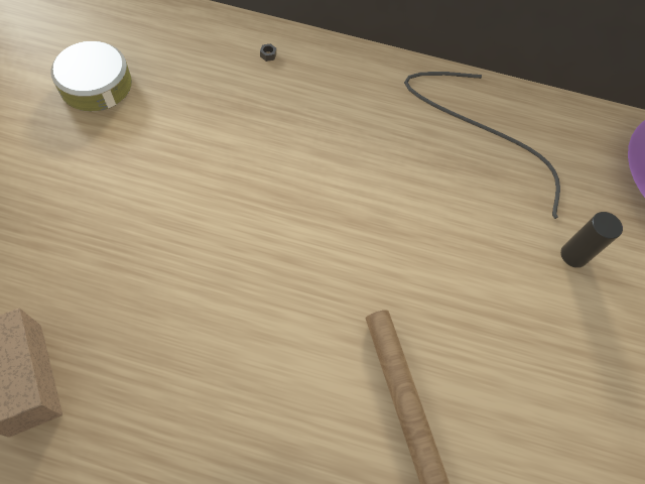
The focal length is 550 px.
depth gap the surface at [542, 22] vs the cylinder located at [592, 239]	0.24 metres
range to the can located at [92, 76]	0.63 metres
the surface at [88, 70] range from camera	0.64 metres
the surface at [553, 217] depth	0.63 metres
